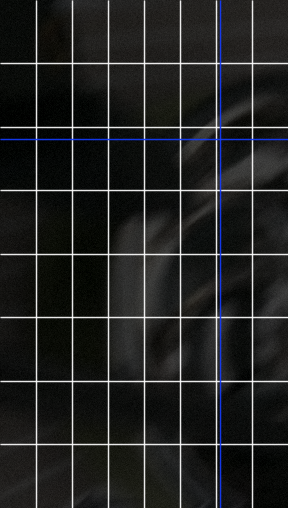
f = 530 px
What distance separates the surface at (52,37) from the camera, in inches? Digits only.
2.9
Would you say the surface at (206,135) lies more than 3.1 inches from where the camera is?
yes
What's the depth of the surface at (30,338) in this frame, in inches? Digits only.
6.5
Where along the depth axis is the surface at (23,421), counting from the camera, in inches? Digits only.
6.4
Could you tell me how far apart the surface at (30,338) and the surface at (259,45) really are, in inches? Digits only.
5.8
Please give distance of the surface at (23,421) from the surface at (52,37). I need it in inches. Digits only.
4.8
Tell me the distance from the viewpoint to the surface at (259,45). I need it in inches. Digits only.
8.6
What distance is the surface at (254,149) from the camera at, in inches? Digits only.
7.0
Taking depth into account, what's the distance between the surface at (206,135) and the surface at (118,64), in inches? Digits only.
2.5
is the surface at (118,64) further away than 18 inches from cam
no
